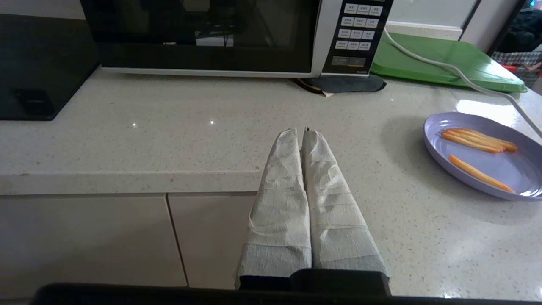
Quick one: depth of the surface at (250, 106)? A rough figure will do.
470 millimetres.
From the camera's point of view, is the surface at (464, 194) more than 200 millimetres away?
Yes.
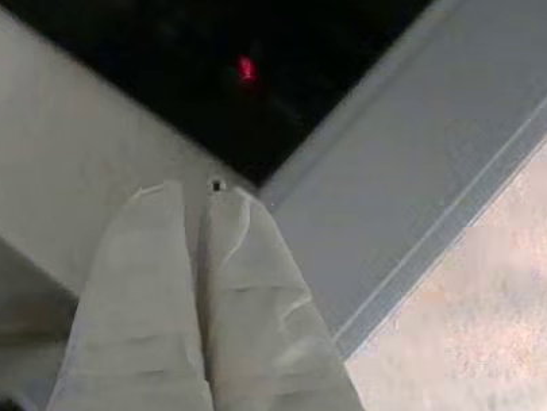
Quick one: depth of the surface at (227, 58)? A rough figure will do.
461 millimetres.
From the camera's point of view, is the surface at (543, 231) more than 200 millimetres away?
Yes.
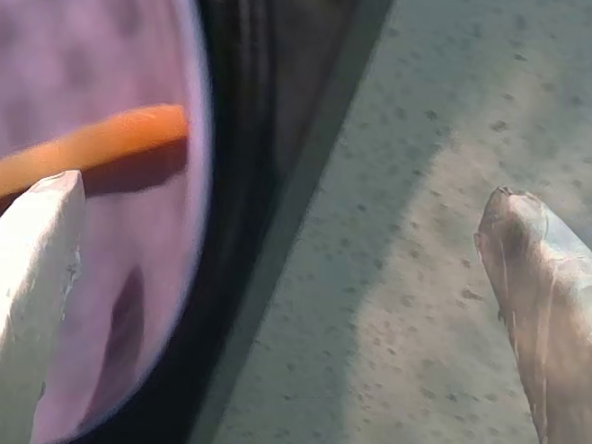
Quick one: depth of the surface at (255, 383)? A rough figure will do.
213 millimetres.
From the camera's point of view, is the surface at (469, 232) more than 260 millimetres away?
No.
